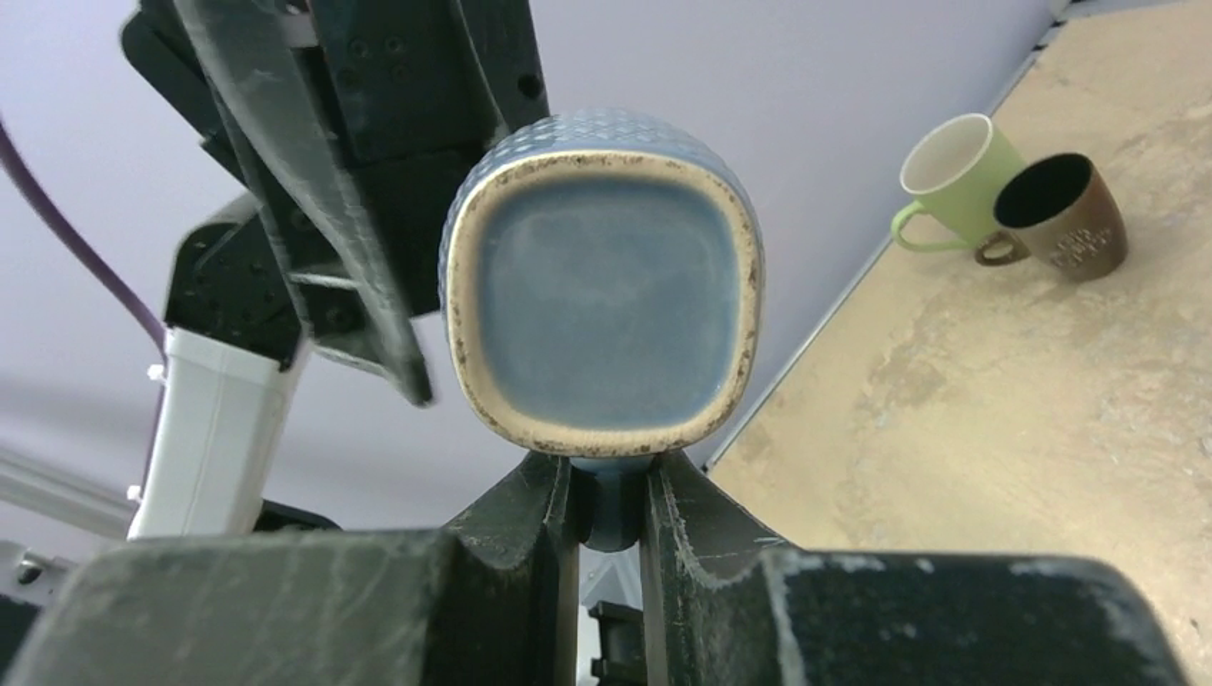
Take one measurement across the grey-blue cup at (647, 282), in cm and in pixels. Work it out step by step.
Physical size ≈ 4.3 cm
Edges: (439, 282), (762, 282)
Apparent size = 762 - 439 = 323 px
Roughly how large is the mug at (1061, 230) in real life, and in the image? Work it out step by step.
Physical size ≈ 9.7 cm
Edges: (1029, 165), (1087, 280)
Apparent size = sqrt((1087 - 1029)^2 + (280 - 165)^2) = 129 px
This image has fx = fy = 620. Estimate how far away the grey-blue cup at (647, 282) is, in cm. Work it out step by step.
Distance = focal length * physical size / apparent size = 620 * 4.3 / 323 = 8.3 cm
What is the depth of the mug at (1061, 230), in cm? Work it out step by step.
Distance = focal length * physical size / apparent size = 620 * 9.7 / 129 = 46.6 cm
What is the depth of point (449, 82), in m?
0.171
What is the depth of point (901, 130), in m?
0.706
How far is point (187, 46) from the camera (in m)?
0.233
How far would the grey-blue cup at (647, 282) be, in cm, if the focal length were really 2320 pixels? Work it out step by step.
Distance = focal length * physical size / apparent size = 2320 * 4.3 / 323 = 30.9 cm
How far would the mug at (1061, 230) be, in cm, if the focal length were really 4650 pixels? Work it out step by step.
Distance = focal length * physical size / apparent size = 4650 * 9.7 / 129 = 349.7 cm
